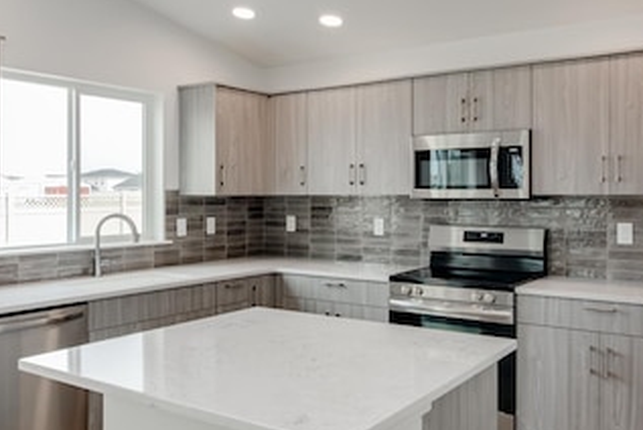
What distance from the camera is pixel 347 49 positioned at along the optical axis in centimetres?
457

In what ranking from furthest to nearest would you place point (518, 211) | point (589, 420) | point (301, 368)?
point (518, 211)
point (589, 420)
point (301, 368)

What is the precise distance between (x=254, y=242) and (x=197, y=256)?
0.67 meters

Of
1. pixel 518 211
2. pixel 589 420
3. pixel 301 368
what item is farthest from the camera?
pixel 518 211

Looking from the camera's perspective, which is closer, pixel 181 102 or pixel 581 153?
pixel 581 153

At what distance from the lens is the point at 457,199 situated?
4081mm

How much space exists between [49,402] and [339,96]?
2.71 metres

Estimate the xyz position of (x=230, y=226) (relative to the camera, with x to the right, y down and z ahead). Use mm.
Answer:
(-737, 84, 4988)

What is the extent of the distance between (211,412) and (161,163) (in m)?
3.24

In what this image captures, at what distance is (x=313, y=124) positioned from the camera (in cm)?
462

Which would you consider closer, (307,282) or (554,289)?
(554,289)

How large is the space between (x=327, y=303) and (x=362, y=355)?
7.39ft

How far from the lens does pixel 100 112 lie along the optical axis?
4.07m

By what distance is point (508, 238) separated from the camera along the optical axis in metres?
3.99

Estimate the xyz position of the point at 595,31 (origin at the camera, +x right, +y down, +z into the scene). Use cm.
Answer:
(162, -109, 365)

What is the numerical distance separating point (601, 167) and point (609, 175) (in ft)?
0.20

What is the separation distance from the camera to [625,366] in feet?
10.2

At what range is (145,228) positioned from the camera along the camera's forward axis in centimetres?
441

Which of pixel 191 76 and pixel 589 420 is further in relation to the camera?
pixel 191 76

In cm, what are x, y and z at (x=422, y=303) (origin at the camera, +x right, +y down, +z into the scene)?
(60, 52, 372)

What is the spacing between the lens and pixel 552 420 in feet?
11.0

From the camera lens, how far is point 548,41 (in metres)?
3.81

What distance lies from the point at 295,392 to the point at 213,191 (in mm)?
2973
